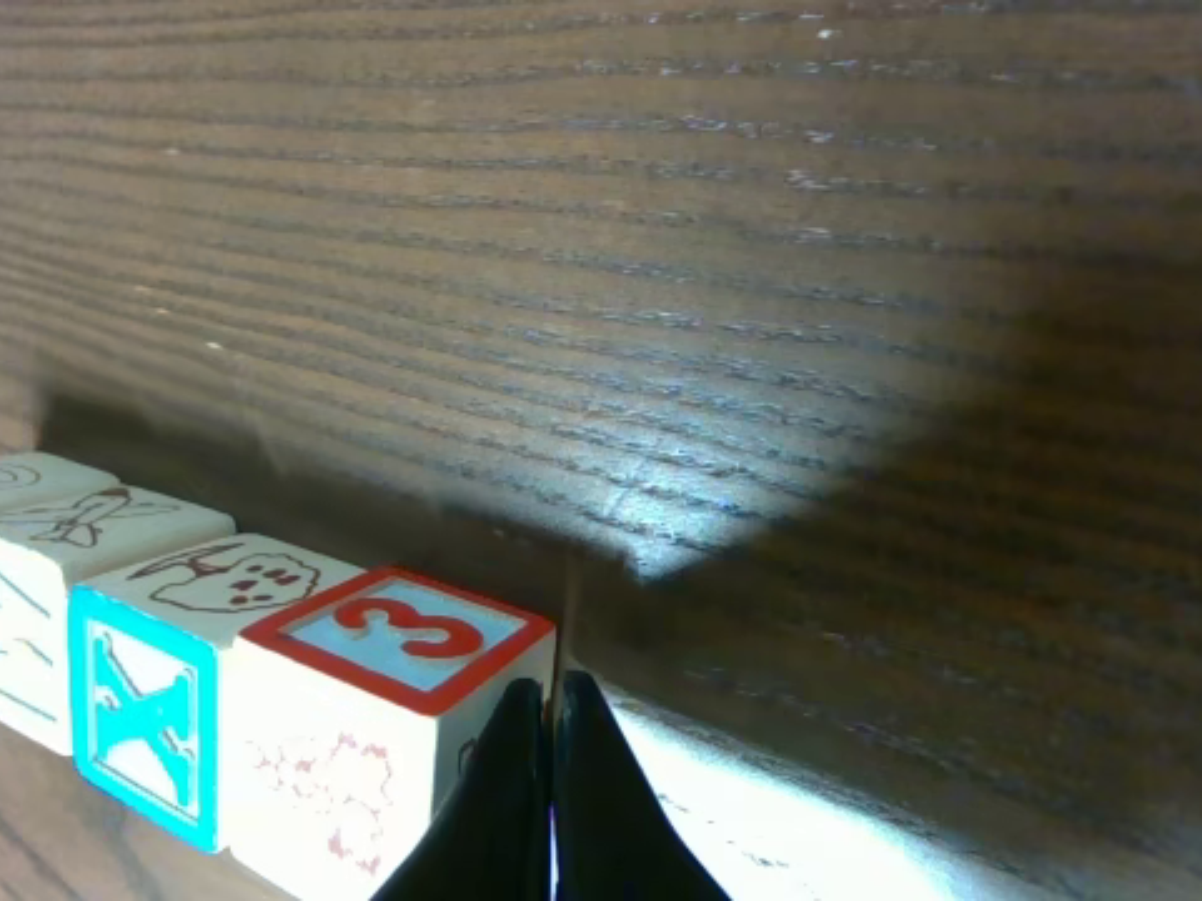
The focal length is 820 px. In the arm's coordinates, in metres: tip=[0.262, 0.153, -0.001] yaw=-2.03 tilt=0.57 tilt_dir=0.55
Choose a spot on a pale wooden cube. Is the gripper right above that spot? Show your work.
Pale wooden cube: at (369, 674)
Where the gripper would land: (585, 698)
Gap right in the picture ≈ -0.013 m
Gap up in the picture ≈ 0.011 m
Picture right, in the arm's axes = (cos(yaw), sin(yaw)) = (cos(-2.03), sin(-2.03)) = (-0.443, -0.896)
Picture up, in the arm's axes = (-sin(yaw), cos(yaw)) = (0.896, -0.443)
Move = gap right × picture right + gap up × picture up = -0.013 × (-0.443, -0.896) + 0.011 × (0.896, -0.443) = (0.016, 0.007) m
New position = tip + move = (0.262, 0.153) + (0.016, 0.007) = (0.278, 0.160) m
Distance to move = √(0.016² + 0.007²) = 0.017 m
Lined up (within 0.02 m)? 0.017 < 0.02, so yes
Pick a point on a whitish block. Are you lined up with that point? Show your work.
Whitish block: at (33, 549)
Where the gripper would land: (585, 698)
Gap right in the picture ≈ -0.071 m
Gap up in the picture ≈ 0.017 m
Picture right, in the arm's axes = (cos(yaw), sin(yaw)) = (cos(-2.03), sin(-2.03)) = (-0.443, -0.896)
Picture up, in the arm's axes = (-sin(yaw), cos(yaw)) = (0.896, -0.443)
Move = gap right × picture right + gap up × picture up = -0.071 × (-0.443, -0.896) + 0.017 × (0.896, -0.443) = (0.047, 0.056) m
New position = tip + move = (0.262, 0.153) + (0.047, 0.056) = (0.309, 0.209) m
Distance to move = √(0.047² + 0.056²) = 0.073 m
Lined up (within 0.02 m)? 0.073 ≥ 0.02, so no
